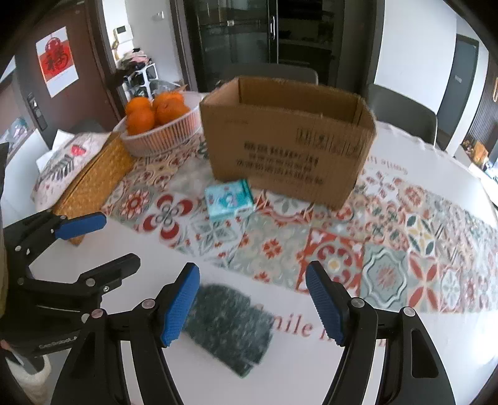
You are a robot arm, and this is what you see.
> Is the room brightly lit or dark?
Brightly lit
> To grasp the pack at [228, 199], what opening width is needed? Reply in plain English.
The pack at [228, 199] measures 71 millimeters across.
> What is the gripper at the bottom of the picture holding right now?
Nothing, its jaws are open
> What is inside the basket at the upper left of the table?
Oranges
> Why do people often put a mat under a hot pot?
It protects the table surface from heat damage.
